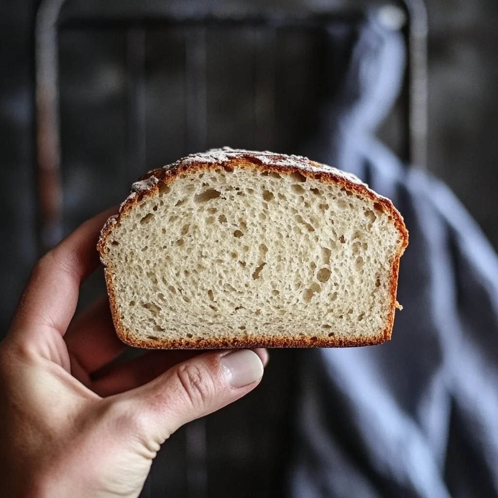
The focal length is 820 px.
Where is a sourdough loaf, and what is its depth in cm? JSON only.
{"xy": [252, 254], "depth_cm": 30.1}
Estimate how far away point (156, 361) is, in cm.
36.3
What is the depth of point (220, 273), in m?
0.304
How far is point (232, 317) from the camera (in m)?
0.307
